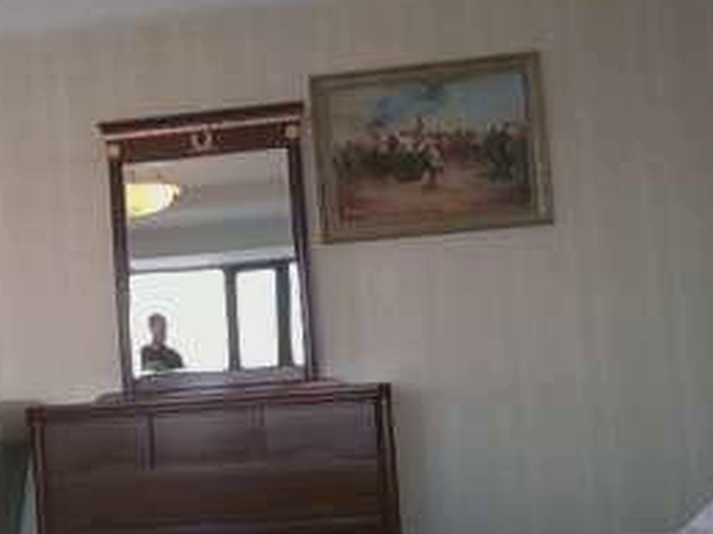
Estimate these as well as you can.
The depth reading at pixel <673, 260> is 12.6 ft.
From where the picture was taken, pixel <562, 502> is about 12.3 ft away.
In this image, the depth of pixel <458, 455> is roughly 12.4 ft.
